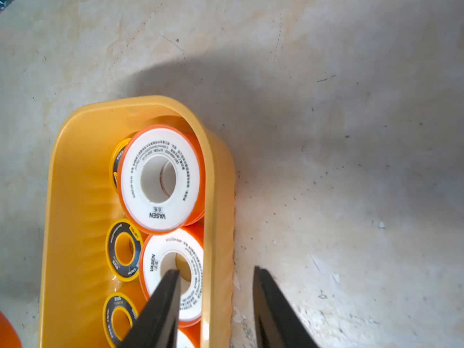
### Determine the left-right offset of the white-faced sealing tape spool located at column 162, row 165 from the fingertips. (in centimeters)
3.4 to the left

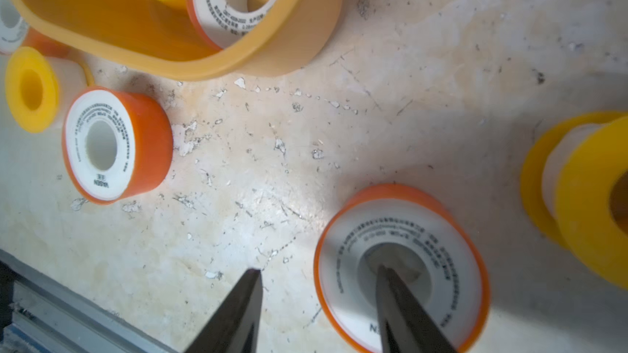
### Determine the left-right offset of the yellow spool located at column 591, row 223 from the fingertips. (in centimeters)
9.2 to the right

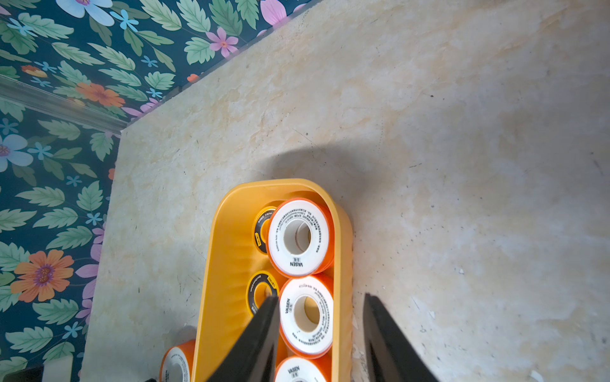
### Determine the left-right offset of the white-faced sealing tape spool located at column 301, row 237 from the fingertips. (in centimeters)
1.2 to the left

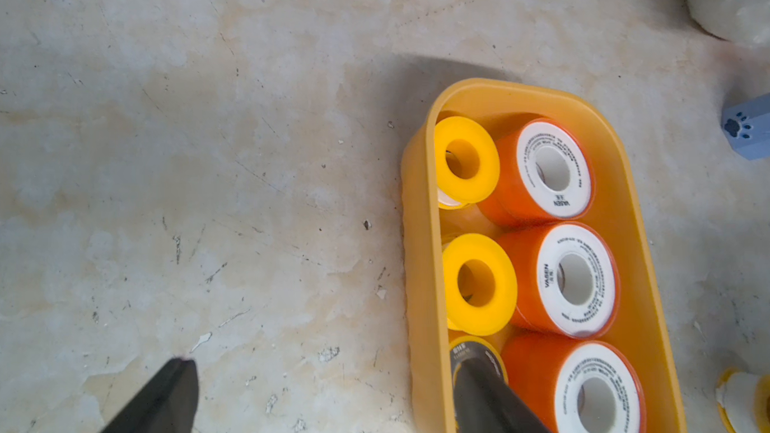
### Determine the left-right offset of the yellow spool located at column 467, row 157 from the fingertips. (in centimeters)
9.5 to the right

